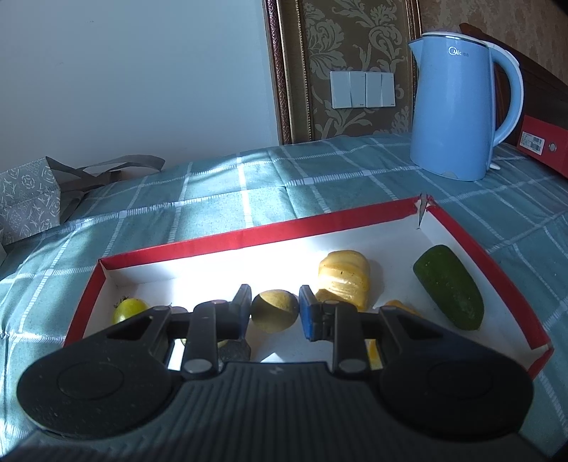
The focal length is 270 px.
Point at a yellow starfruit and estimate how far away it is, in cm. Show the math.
Position in the image: (344, 283)
Edges: (317, 274), (370, 283)
Apparent size = √((370 − 317)² + (283 − 274)²) = 54 px
Actual size ≈ 3.7 cm
Depth = focal length × actual size / apparent size = 270 × 3.7 / 54 = 18.5 cm
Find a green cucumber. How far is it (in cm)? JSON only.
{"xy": [448, 287], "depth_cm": 14.8}
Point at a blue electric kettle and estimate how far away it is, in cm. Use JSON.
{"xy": [457, 107], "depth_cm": 29.2}
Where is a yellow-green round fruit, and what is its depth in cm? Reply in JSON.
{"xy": [273, 311], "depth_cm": 12.9}
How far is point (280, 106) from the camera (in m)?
0.516
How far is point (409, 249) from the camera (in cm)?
21.5
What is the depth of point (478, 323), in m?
0.127
